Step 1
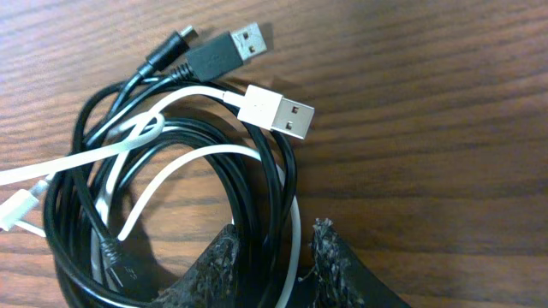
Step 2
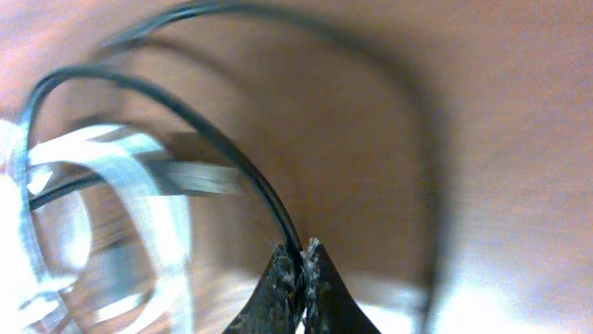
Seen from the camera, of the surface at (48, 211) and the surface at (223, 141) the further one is the surface at (48, 211).
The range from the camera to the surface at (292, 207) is 108 mm.
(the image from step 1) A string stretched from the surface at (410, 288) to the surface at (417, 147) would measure 50 mm.
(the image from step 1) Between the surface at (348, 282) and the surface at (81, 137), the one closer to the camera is the surface at (348, 282).
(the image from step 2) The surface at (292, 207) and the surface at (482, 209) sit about 62 mm from each other.
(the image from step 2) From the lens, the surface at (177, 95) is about 114 mm away.
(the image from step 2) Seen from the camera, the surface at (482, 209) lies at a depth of 94 mm.
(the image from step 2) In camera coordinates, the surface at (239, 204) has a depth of 114 mm.
